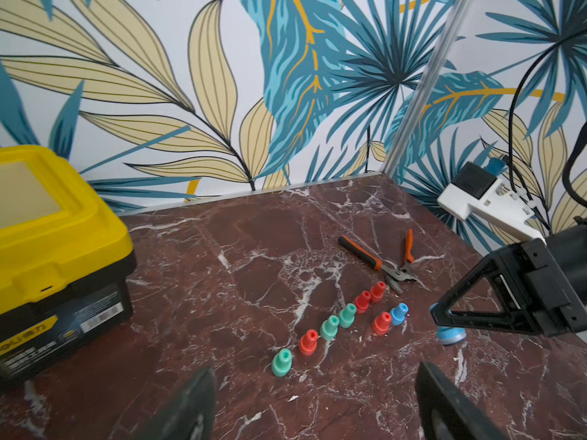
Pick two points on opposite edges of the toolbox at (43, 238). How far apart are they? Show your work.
Physical size ≈ 23.1 cm
Edges: (43, 147), (43, 369)
Apparent size = 369 − 147 = 222 px
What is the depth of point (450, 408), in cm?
7.1
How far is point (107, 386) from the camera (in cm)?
30.1
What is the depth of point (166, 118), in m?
0.461
